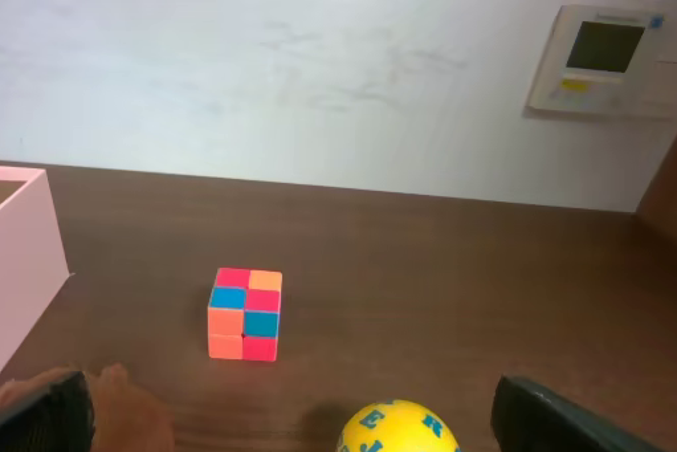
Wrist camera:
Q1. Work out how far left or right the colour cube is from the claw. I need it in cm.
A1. Left by 3.9 cm.

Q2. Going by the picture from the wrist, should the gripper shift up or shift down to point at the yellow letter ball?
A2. Down.

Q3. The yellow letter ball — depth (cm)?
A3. 20.6 cm.

